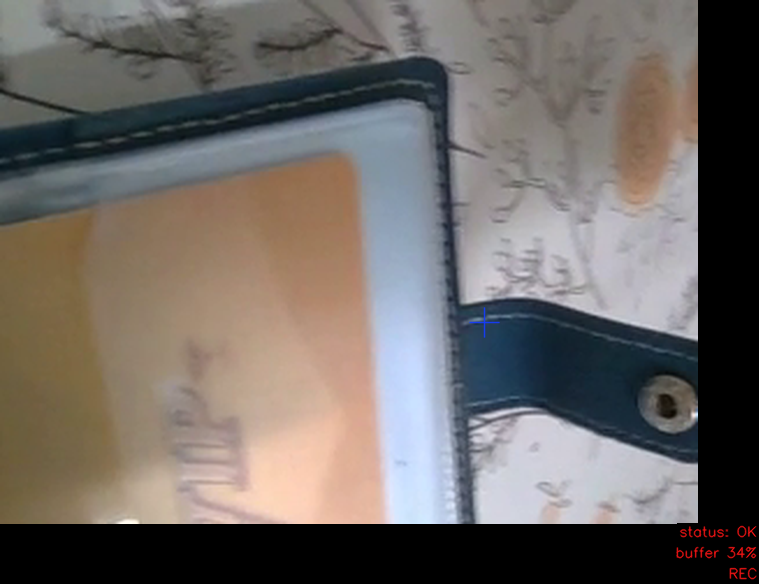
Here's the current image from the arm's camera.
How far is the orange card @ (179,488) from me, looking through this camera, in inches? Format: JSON {"answer_in": 4.2}
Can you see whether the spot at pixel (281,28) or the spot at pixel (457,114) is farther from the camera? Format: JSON {"answer": "spot at pixel (457,114)"}
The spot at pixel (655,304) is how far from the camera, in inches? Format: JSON {"answer_in": 10.3}
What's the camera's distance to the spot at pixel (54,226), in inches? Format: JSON {"answer_in": 3.6}
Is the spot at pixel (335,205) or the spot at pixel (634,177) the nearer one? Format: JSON {"answer": "spot at pixel (335,205)"}
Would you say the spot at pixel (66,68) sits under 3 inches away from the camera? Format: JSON {"answer": false}
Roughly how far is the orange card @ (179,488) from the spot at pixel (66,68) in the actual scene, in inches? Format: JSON {"answer_in": 1.9}
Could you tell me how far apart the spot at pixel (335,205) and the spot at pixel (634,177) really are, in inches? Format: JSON {"answer_in": 5.6}
